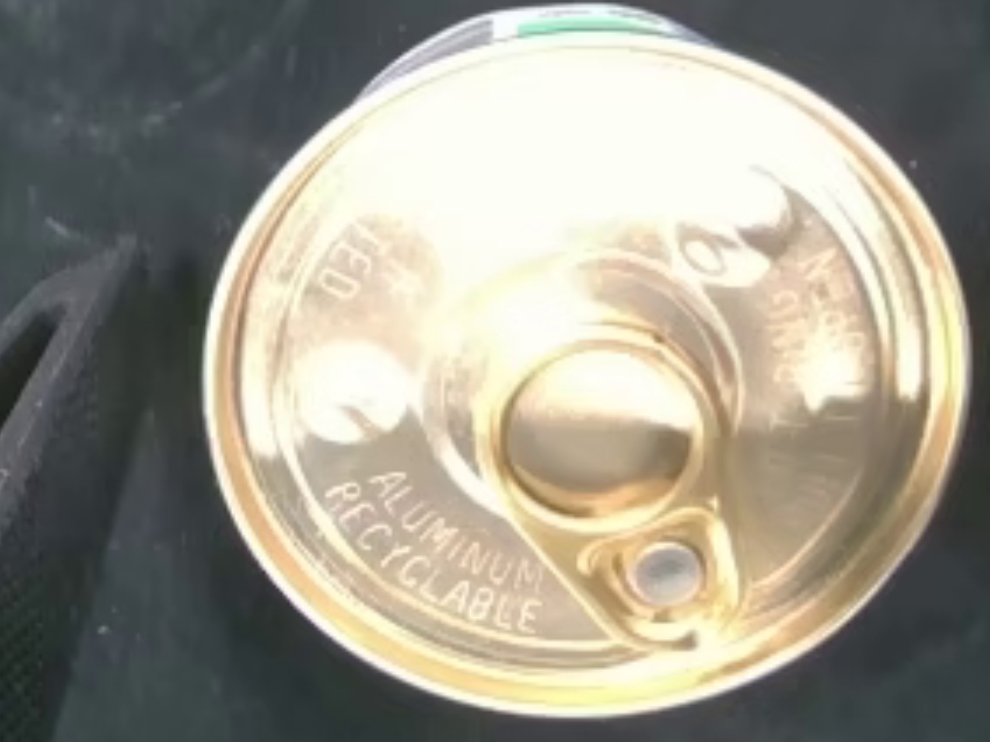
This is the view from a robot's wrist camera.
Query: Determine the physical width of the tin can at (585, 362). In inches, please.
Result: Roughly 2.4 inches.
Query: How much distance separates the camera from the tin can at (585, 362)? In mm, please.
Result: 92 millimetres, roughly.
